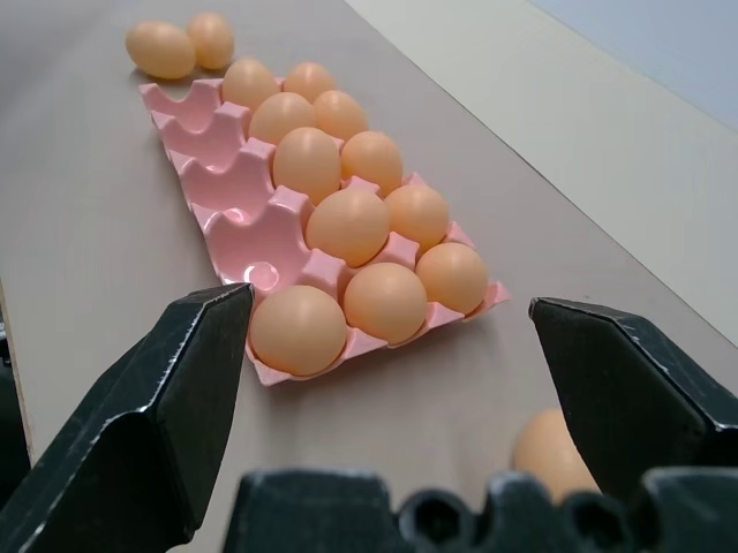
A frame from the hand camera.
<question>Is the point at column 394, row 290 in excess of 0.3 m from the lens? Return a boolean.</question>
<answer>False</answer>
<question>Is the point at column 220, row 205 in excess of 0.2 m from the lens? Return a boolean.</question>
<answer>True</answer>
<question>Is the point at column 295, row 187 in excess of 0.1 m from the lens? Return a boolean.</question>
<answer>True</answer>
